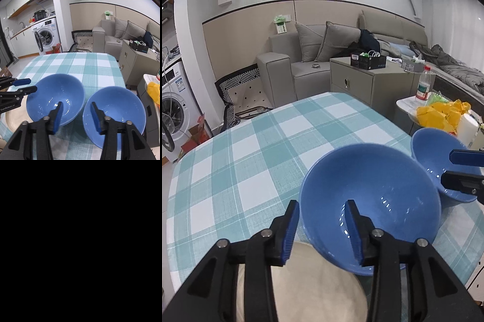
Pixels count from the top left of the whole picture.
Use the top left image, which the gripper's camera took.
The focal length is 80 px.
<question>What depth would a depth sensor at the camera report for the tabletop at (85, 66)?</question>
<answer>approximately 41.9cm</answer>
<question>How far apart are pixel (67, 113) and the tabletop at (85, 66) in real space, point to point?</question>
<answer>approximately 27.8cm</answer>
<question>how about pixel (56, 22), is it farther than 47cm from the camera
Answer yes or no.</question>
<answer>yes</answer>
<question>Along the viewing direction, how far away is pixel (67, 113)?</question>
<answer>approximately 21.7cm</answer>
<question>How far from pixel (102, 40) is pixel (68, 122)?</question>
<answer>approximately 116.3cm</answer>
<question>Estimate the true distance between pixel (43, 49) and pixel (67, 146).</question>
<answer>approximately 178.9cm</answer>
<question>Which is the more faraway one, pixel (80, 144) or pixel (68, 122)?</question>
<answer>pixel (80, 144)</answer>
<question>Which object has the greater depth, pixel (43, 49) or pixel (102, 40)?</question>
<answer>pixel (43, 49)</answer>
